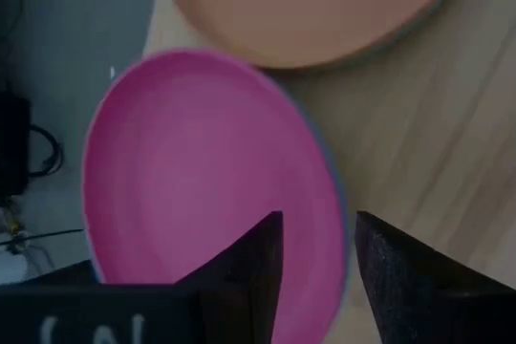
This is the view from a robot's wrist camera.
[INFO] the magenta plate at 208,182 depth along approach from the jaw tips: 3 in
[INFO] the magenta plate at 208,182 horizontal side vs hand: Left
